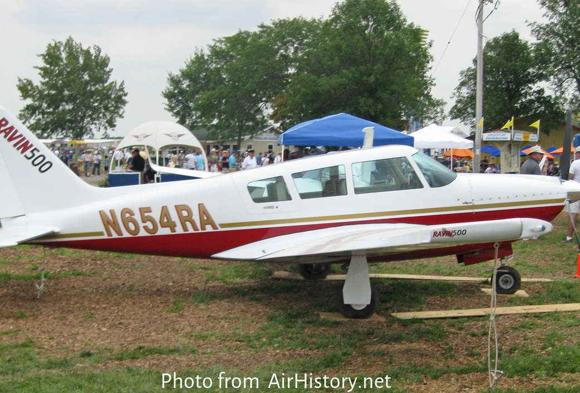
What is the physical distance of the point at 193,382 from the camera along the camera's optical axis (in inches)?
181

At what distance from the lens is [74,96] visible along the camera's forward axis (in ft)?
185

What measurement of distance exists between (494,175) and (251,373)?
460 cm

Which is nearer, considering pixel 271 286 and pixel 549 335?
pixel 549 335

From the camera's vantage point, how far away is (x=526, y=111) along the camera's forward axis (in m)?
47.9

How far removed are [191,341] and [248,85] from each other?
5528 cm

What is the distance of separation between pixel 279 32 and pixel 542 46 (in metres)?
27.1

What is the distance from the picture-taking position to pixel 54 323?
20.9ft

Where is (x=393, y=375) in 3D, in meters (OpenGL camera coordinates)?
(0.94, -1.63, -4.88)

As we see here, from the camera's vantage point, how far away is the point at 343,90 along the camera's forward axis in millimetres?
41373

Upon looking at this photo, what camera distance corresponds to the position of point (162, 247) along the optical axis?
7271mm

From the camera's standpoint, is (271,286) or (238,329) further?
(271,286)

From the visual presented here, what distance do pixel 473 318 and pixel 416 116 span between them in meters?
39.9

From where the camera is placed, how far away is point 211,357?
5.36 metres

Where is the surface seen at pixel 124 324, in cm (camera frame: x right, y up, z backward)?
(-200, -154, -640)

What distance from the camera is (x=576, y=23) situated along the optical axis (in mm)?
44187

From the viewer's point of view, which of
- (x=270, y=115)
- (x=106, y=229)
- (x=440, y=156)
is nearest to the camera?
(x=106, y=229)

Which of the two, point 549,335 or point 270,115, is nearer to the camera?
point 549,335

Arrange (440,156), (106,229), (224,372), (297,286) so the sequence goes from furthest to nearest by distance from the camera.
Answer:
(440,156) → (297,286) → (106,229) → (224,372)

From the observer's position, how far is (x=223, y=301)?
754 centimetres

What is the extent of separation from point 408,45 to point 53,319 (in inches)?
1518

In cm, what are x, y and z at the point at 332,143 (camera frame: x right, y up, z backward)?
(106, 134, -1367)

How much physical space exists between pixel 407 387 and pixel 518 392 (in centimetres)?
88
